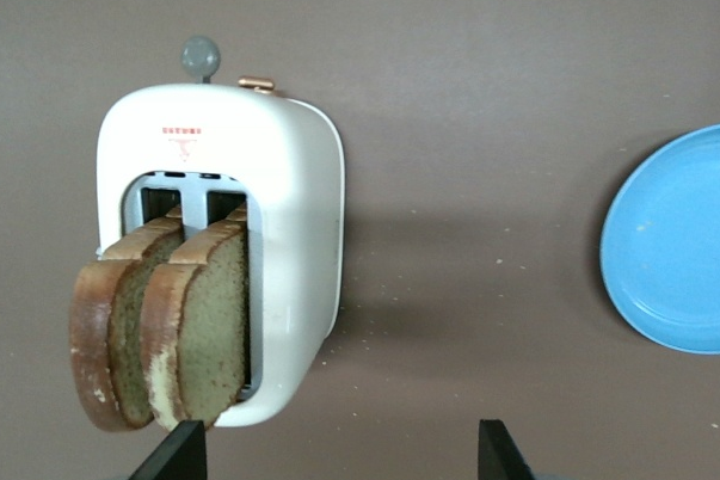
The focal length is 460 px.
Along the tool axis, the blue plate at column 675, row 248 sits beyond the tool tip by 24.6cm.
Aligning the fingers with the blue plate, as seen in the wrist camera, takes a vertical move of 4.6cm up.
Seen from the wrist camera, the blue plate is offset from the fingertips by 27.7cm right.
